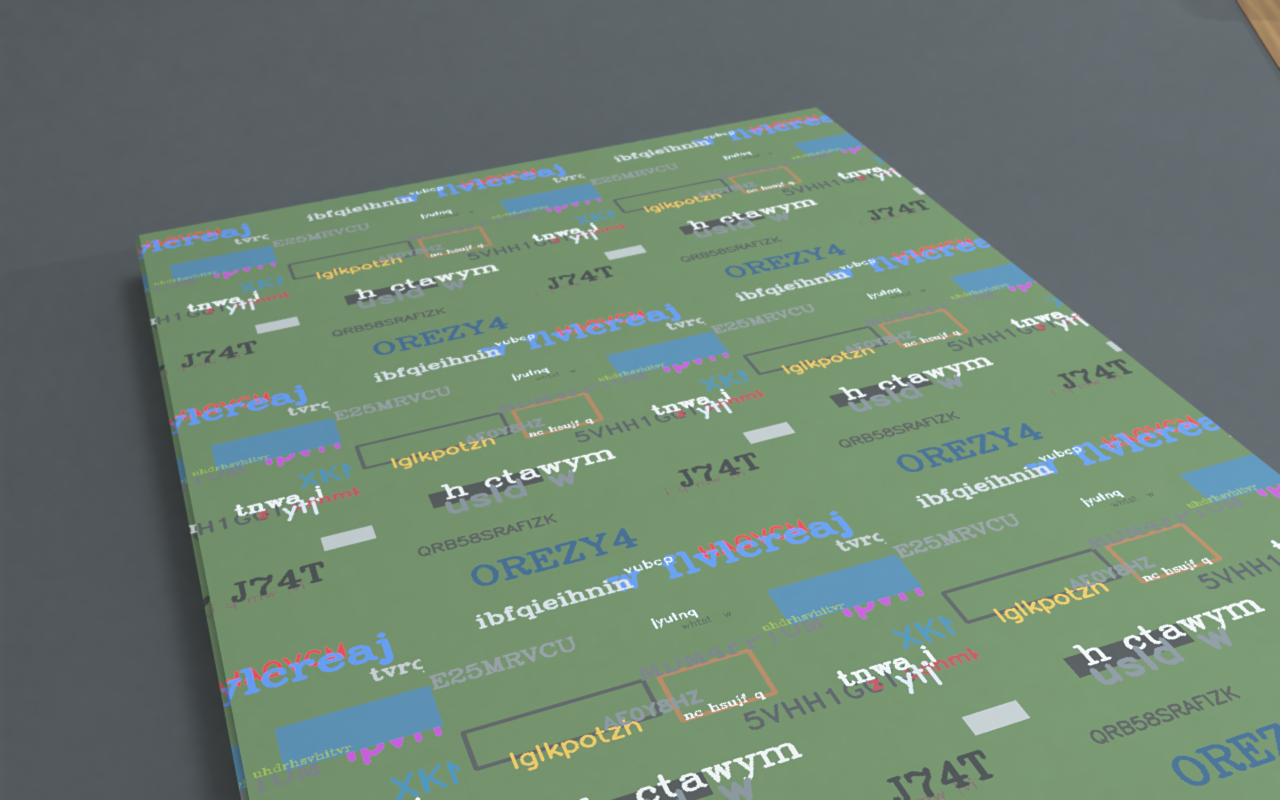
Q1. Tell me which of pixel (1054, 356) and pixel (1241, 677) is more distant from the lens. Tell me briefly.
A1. Probably pixel (1054, 356).

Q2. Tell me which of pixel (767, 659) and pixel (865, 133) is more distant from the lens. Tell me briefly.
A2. Probably pixel (865, 133).

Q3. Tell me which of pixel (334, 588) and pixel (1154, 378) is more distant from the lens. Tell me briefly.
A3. Probably pixel (1154, 378).

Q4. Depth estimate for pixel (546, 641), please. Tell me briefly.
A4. 20.3 centimetres.

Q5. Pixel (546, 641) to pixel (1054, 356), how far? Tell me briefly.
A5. Best guess: 10.8 centimetres.

